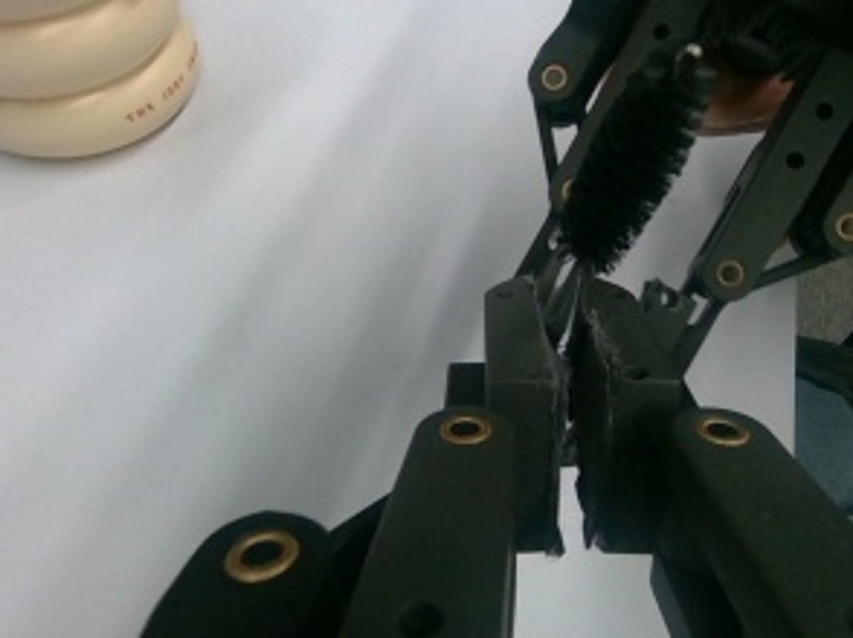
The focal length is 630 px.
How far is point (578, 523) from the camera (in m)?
0.22
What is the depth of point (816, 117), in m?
0.12
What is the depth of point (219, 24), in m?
0.31
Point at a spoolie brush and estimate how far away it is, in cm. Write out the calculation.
Position in the image: (633, 163)
Opposite edges: (595, 133), (676, 173)
Apparent span = √((676 - 595)² + (173 - 133)²) = 90 px
Real span ≈ 1.3 cm
Depth = focal length · real span / apparent span = 630 · 1.3 / 90 = 9.1 cm
